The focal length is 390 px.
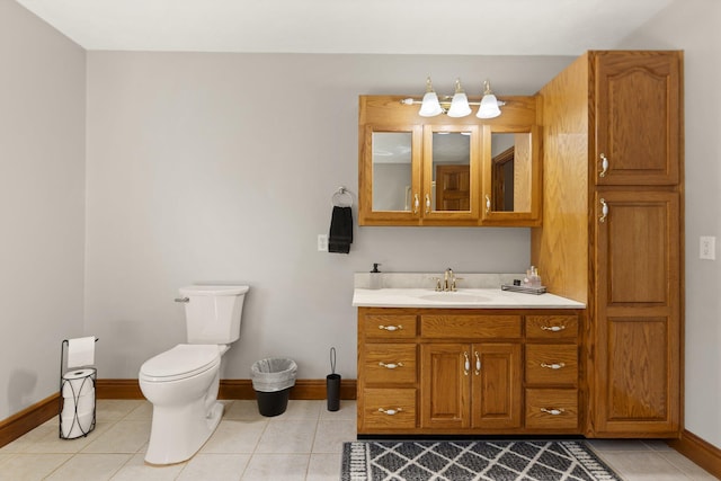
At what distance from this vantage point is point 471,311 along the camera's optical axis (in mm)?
2139

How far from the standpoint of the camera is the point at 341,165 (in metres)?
2.78

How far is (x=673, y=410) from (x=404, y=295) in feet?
4.93

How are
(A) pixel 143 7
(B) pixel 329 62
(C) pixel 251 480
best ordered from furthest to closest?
(B) pixel 329 62
(A) pixel 143 7
(C) pixel 251 480

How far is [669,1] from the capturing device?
2172 millimetres

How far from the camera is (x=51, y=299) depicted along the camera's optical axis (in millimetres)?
2488

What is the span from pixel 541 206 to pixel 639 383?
1126mm

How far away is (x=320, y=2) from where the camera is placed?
87.2 inches

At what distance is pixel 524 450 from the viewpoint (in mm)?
2121

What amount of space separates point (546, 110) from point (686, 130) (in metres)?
0.74

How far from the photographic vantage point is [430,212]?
2.55 m

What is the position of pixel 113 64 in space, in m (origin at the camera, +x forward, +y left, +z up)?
(2.76, 1.73, 1.23)

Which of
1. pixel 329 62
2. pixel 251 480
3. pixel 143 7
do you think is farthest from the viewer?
pixel 329 62

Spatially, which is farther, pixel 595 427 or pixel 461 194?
pixel 461 194

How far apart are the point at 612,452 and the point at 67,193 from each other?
3.62 meters

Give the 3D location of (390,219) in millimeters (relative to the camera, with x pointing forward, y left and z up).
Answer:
(2562, -194, 139)

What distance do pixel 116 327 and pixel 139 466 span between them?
1.15 metres

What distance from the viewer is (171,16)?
2354 millimetres

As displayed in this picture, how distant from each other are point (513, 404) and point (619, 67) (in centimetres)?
187

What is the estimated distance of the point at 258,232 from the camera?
9.12 feet

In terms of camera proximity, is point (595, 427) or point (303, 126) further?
point (303, 126)

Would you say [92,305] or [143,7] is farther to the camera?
[92,305]

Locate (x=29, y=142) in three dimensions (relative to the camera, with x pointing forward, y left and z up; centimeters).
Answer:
(233, 195, 58)
